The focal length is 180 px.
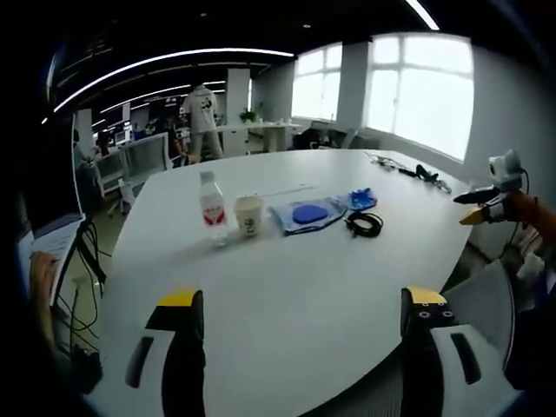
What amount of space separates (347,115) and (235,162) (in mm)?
2622

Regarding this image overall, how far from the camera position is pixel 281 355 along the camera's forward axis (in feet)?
0.685

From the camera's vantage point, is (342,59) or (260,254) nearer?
(260,254)

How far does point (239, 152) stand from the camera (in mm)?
3048

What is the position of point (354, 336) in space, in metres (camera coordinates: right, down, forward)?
(0.092, 0.194, 0.236)

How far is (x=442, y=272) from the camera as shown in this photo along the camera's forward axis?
34.1 centimetres

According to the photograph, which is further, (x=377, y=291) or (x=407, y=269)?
(x=407, y=269)

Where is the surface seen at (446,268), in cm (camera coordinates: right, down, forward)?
(40.2, 14.2, 35.3)

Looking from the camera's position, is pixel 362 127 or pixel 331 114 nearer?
pixel 362 127

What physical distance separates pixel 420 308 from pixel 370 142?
2629mm

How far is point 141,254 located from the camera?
0.333m

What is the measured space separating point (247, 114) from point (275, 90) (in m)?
2.156

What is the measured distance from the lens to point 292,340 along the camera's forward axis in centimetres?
23.2

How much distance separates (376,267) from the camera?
37.1 cm

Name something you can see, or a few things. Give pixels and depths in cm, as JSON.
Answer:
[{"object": "cup", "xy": [248, 215], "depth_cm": 40.0}, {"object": "bottle", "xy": [212, 207], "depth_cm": 34.4}]

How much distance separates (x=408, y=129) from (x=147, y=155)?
300.9cm

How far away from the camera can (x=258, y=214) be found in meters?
0.417

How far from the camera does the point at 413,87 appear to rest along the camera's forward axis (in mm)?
1666
